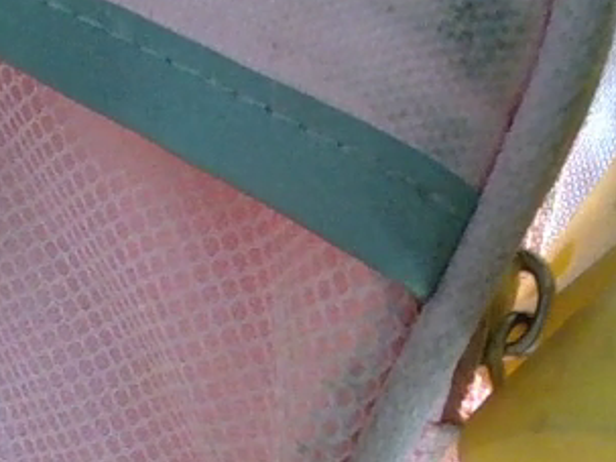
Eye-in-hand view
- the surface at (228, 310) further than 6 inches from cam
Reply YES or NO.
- NO
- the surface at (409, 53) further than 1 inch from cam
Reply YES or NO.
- YES
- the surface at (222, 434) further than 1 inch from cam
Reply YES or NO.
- YES
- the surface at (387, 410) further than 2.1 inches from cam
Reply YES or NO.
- YES
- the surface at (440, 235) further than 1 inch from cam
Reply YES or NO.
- YES
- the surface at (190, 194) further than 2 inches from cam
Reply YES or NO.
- YES
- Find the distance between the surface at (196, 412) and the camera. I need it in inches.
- I'd say 3.7 inches.
